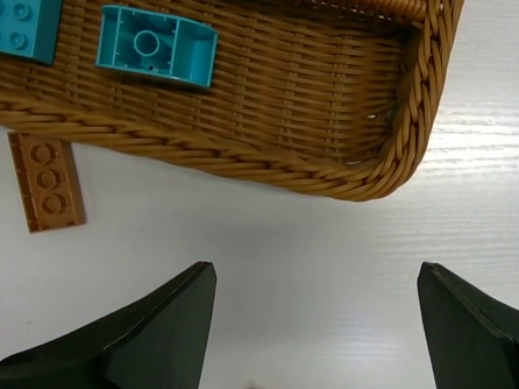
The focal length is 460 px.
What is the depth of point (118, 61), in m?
0.237
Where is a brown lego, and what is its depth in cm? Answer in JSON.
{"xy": [44, 164], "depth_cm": 28.1}
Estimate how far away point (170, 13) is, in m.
0.278
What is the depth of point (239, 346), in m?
0.302
